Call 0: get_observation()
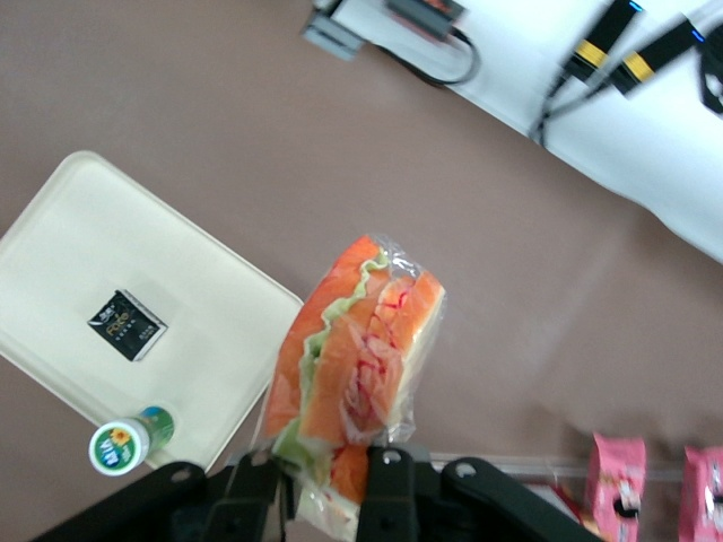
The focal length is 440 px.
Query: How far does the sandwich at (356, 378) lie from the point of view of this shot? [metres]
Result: 0.126
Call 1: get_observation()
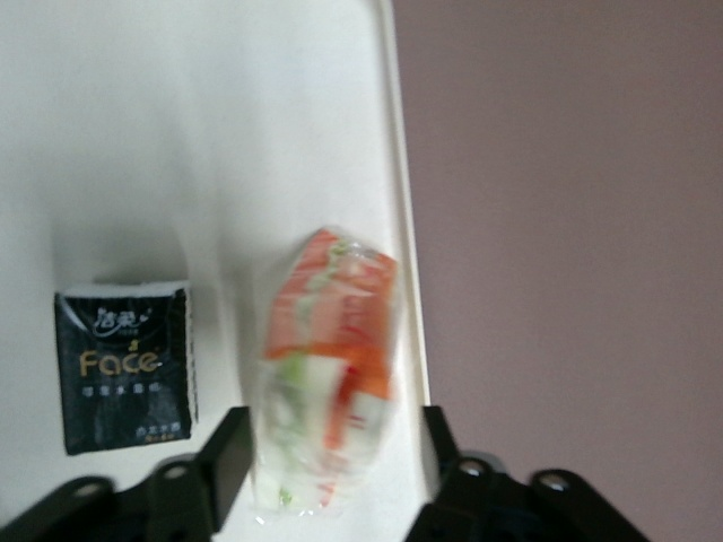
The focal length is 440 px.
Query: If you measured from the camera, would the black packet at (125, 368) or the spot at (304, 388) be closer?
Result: spot at (304, 388)
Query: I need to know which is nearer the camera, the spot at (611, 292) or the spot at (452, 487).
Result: spot at (452, 487)
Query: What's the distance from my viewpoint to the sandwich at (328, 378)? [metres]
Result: 0.147
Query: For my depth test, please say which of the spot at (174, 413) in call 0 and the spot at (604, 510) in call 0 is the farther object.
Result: spot at (174, 413) in call 0
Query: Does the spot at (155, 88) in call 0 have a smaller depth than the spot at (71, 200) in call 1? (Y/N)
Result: N.
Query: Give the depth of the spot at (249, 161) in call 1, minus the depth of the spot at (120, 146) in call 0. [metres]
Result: -0.336
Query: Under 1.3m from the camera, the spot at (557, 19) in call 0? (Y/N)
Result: Y.
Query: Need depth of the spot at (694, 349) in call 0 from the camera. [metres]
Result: 0.538
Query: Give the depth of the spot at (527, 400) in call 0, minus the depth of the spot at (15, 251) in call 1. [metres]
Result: 0.329
